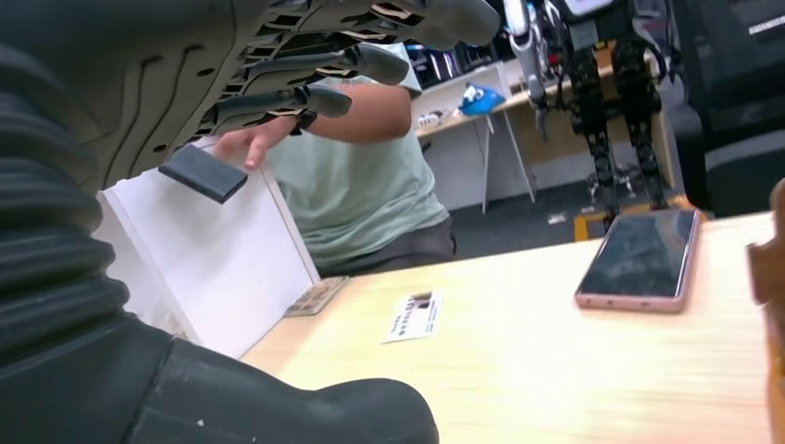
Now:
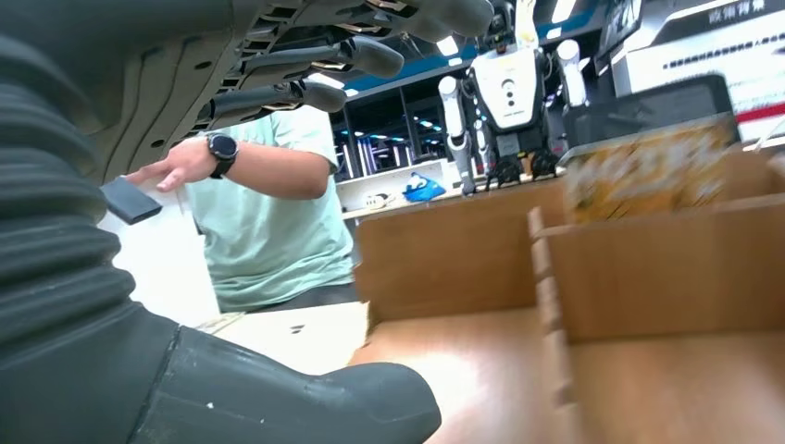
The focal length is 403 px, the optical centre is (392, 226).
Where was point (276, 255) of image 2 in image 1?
[359, 203]
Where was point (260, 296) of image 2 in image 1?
[349, 247]
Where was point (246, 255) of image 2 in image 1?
[328, 206]
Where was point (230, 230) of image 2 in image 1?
[305, 180]
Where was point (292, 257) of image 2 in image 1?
[376, 203]
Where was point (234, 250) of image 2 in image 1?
[314, 201]
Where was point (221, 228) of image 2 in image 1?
[295, 178]
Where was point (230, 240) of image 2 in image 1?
[308, 191]
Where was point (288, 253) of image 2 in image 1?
[372, 199]
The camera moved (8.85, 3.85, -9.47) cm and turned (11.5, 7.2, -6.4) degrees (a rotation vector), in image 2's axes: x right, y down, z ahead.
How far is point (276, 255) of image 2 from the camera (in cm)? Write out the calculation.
In image 1: (359, 203)
Lens distortion: small
Without the rotation = (359, 203) rotated by (-11.5, -7.2, 6.4) degrees = (305, 278)
Disparity in x = 305 - 276 = 29 px
Pixels from centre = 305 - 392 = -87 px
Depth = (focal length × move right - pixels from centre × move ahead) / disparity = (403 × 8.85 - (-87) × (-9.47)) / 29 = (3566.55 - 823.89) / 29 = 2742.66 / 29 = 94.6 cm
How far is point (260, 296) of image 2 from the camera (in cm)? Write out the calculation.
In image 1: (349, 247)
Lens distortion: small
Without the rotation = (349, 247) rotated by (-11.5, -7.2, 6.4) degrees = (288, 323)
Disparity in x = 288 - 260 = 28 px
Pixels from centre = 288 - 392 = -104 px
Depth = (focal length × move right - pixels from centre × move ahead) / disparity = (403 × 8.85 - (-104) × (-9.47)) / 28 = (3566.55 - 984.88) / 28 = 2581.67 / 28 = 92.2 cm
